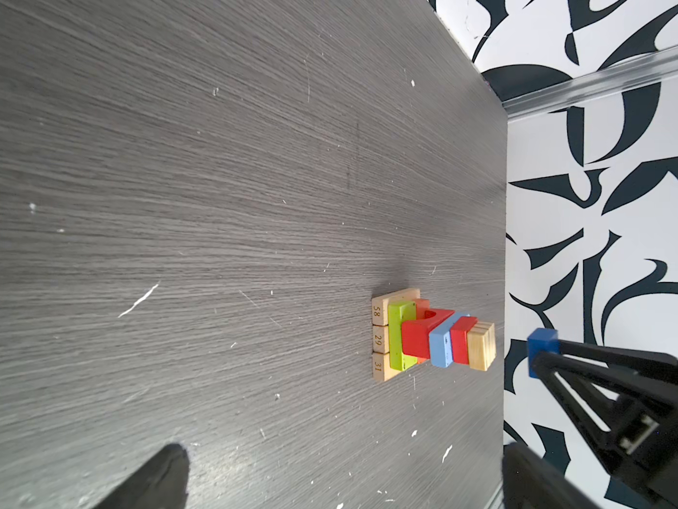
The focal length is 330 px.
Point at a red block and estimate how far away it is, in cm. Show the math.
Position in the image: (463, 326)
Edge pixels: (455, 362), (466, 316)
Size in the image = sqrt((466 - 455)^2 + (362 - 316)^2) = 47 px
Actual size: about 3.9 cm
Depth = focal length * actual size / size in the image = 330 * 3.9 / 47 = 27.4 cm
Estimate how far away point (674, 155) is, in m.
0.565
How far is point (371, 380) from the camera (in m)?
0.322
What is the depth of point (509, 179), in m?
0.729
